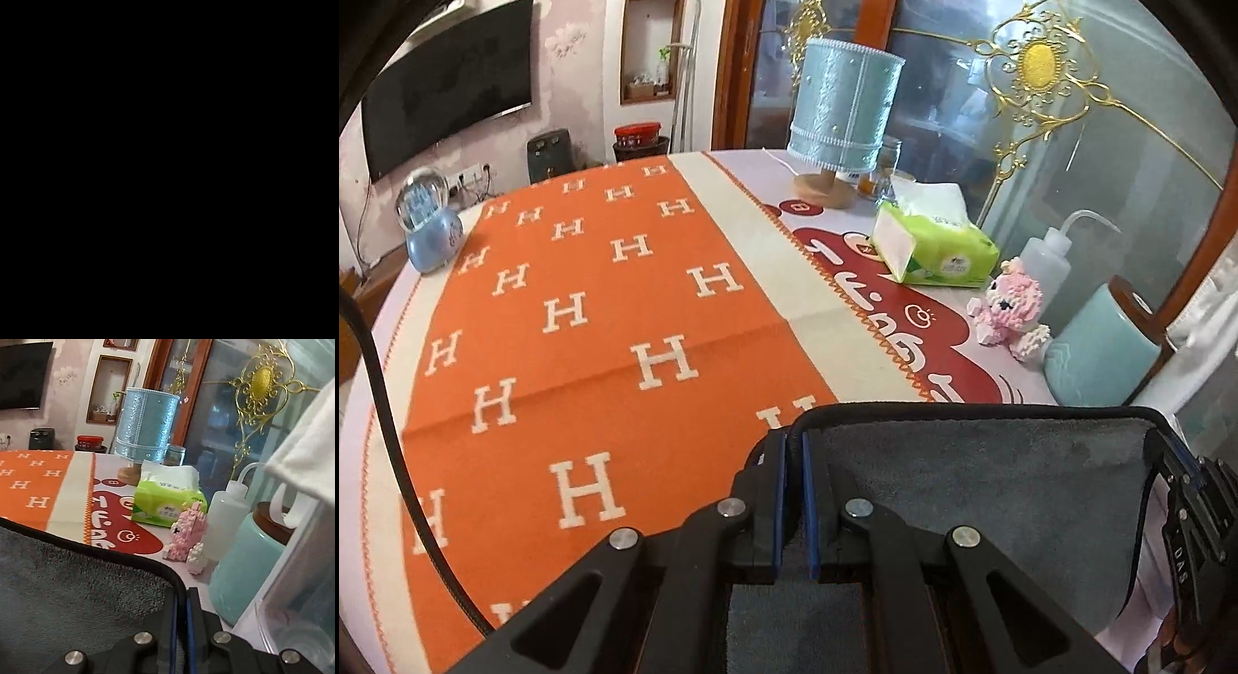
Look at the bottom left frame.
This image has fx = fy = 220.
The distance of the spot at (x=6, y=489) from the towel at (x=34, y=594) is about 40.0 cm.
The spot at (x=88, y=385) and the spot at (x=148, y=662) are 201.8 cm apart.
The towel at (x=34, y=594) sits 15.0 cm from the camera.
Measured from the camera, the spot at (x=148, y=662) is 6.0 cm away.
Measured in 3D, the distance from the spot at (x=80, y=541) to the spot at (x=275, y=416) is 41.2 cm.
